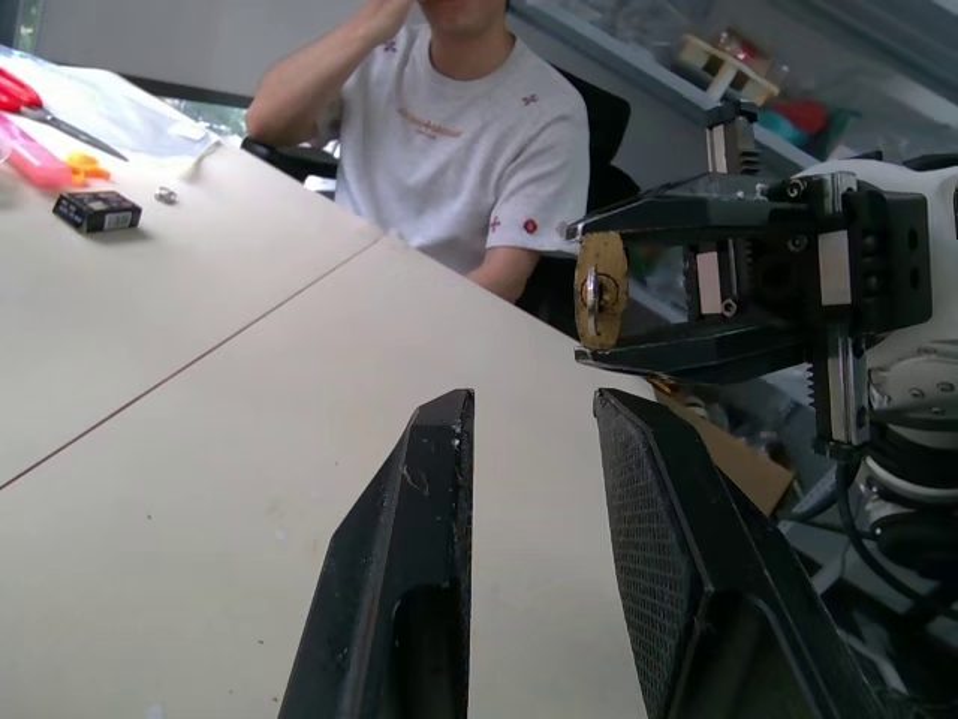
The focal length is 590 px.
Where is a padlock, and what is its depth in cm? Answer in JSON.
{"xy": [598, 289], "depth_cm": 12.6}
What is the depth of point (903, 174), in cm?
16.6
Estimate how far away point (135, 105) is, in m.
0.63
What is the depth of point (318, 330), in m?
0.45
